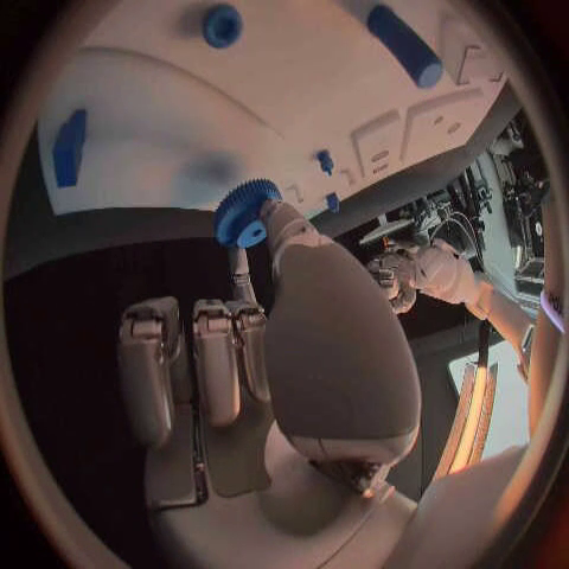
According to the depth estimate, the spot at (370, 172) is 193 millimetres from the camera.
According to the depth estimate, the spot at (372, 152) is 144 millimetres from the camera.
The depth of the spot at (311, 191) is 224 millimetres.
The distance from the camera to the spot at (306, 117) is 96 millimetres.
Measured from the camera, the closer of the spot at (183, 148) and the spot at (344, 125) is the spot at (183, 148).
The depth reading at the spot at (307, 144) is 128 millimetres.
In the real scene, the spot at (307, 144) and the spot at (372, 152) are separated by 87 millimetres, point to point.
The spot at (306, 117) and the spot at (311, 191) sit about 131 millimetres from each other.
